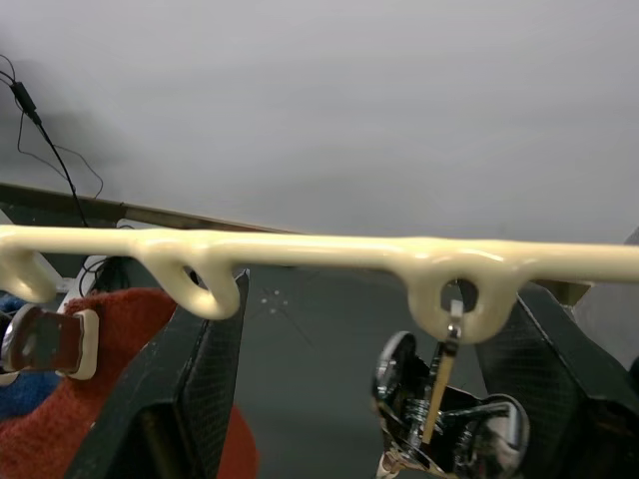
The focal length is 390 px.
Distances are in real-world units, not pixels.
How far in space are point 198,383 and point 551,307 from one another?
0.220ft

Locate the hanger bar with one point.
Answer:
(329, 250)

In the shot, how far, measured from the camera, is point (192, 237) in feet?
0.210

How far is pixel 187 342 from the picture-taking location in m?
0.068

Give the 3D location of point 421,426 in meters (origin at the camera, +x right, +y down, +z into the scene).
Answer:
(0.021, 0.037, 0.077)

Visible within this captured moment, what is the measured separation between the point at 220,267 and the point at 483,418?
5.8 centimetres

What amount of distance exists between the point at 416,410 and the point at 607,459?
0.102ft

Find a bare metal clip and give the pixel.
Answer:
[444, 398]

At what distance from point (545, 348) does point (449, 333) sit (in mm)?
17

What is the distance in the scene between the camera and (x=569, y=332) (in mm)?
69

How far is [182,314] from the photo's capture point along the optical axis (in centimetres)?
7.4

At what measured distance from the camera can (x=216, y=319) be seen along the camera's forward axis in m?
0.073

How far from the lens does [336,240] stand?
0.061 metres

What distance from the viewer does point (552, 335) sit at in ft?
0.225

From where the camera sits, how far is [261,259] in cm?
6.2

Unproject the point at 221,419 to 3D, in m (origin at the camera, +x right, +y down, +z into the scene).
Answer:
(-0.019, 0.035, 0.076)
